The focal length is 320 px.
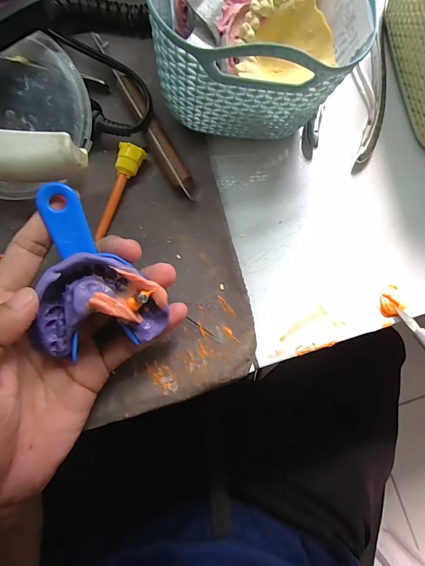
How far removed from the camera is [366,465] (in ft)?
1.408

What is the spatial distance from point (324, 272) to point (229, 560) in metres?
0.300

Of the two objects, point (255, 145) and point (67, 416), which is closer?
point (67, 416)

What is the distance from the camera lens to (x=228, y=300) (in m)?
0.211

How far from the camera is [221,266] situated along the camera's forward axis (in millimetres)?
213

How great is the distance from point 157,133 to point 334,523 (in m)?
0.501

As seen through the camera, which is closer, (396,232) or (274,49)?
(274,49)

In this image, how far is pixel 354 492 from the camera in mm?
422

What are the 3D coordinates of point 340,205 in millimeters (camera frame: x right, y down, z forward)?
(94, -57, 226)

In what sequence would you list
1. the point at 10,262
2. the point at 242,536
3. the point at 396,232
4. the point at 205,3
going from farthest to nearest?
the point at 242,536, the point at 396,232, the point at 205,3, the point at 10,262

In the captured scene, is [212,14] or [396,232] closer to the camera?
[212,14]

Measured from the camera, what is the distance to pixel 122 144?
0.692 feet

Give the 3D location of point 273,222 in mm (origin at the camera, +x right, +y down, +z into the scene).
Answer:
(44, -44, 225)

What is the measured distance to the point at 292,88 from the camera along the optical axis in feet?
0.538

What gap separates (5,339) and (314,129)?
0.228 meters

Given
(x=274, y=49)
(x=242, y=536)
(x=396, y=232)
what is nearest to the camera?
(x=274, y=49)

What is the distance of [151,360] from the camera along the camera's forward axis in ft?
0.678

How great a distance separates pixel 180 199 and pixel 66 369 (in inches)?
5.01

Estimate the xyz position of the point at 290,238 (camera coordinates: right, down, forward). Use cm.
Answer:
(5.6, -3.2, 22.3)

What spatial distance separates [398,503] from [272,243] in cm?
101.5

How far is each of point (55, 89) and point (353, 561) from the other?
1.857ft

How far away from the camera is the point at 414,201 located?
0.224 m

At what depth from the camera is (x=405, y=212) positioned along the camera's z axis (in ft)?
0.732
